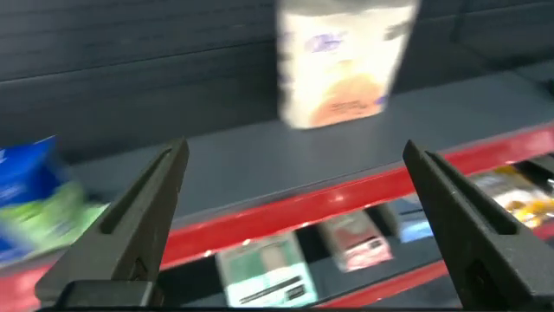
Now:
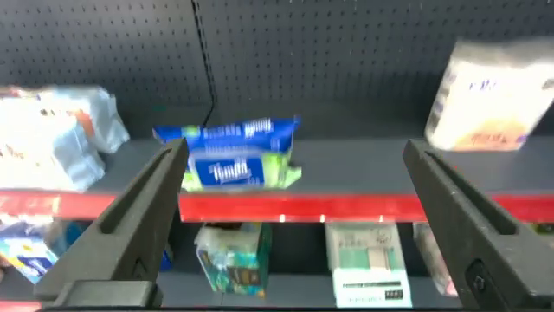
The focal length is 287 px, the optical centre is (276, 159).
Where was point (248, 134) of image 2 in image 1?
out of view
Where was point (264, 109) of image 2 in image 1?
[78, 111]
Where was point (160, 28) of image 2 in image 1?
out of view
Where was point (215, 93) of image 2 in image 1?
out of view
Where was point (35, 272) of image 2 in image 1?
out of view
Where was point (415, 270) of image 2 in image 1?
[317, 254]
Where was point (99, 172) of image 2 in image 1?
out of view
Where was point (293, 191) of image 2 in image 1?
hidden
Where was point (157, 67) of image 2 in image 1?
out of view
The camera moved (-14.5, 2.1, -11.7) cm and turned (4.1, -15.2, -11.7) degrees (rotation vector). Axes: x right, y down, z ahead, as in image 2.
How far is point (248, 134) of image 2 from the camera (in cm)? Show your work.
In image 1: out of view, so can't triangulate
Estimated depth: about 39.8 cm
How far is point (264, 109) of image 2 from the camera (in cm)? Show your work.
In image 1: (78, 111)
Lens distortion: small
With the camera's turn undone = (78, 111) rotated by (-4.1, 15.2, 11.7) degrees = (186, 110)
Disparity in x = 186 - 264 = -78 px
Pixels from centre = 186 - 276 = -90 px
Depth = (focal length * move right - pixels from centre * move ahead) / disparity = (287 * (-14.5) - (-90) * (-11.7)) / (-78) = (-4161.5 - 1053) / (-78) = -5214.5 / (-78) = 66.9 cm
